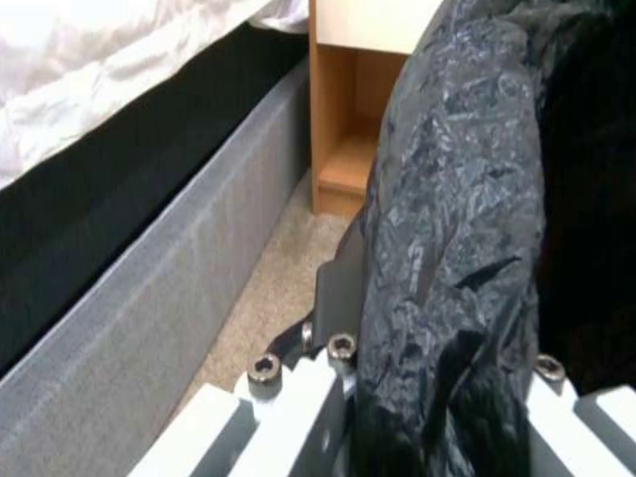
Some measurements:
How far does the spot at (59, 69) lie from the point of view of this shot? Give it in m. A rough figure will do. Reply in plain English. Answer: The spot at (59, 69) appears at a camera distance of 0.31 m.
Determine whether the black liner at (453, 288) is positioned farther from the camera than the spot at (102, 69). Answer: No
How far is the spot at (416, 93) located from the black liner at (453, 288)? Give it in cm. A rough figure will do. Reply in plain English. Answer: The black liner at (453, 288) lies at a distance from the spot at (416, 93) of about 4 cm.
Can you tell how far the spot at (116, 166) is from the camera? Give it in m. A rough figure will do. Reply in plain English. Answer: The range from the camera to the spot at (116, 166) is 0.45 m.
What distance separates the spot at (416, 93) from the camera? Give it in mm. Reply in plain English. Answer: The distance from the camera to the spot at (416, 93) is 106 mm.
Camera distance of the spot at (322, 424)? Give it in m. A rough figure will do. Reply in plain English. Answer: Relative to the camera, the spot at (322, 424) sits at a depth of 0.08 m.
